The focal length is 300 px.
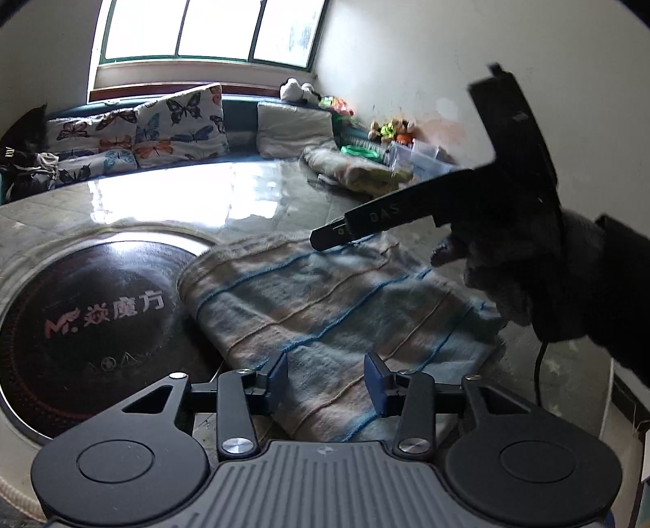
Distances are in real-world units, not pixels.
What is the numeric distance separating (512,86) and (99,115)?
192.1 centimetres

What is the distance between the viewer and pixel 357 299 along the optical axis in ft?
0.73

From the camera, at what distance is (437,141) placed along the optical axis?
1858 mm

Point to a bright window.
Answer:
[211,28]

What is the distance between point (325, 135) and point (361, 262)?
2055 millimetres

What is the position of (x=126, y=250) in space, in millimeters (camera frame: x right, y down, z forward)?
(-202, -17, 260)

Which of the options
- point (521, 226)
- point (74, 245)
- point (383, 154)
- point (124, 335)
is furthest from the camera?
point (383, 154)

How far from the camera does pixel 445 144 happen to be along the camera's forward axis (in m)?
1.81

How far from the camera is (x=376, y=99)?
85.71 inches

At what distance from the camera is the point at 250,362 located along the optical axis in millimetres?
165

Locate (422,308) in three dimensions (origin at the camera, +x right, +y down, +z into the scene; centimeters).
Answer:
(7.6, 3.4, 22.5)

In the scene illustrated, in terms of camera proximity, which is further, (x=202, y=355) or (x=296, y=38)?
(x=296, y=38)

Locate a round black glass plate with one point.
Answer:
[93,320]

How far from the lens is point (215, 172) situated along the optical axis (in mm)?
483

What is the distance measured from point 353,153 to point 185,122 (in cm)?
108.5

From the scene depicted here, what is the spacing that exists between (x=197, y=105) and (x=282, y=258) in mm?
1779

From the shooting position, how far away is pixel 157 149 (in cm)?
144.1

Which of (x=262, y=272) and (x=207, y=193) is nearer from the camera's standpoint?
(x=262, y=272)

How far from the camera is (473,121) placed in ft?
5.28
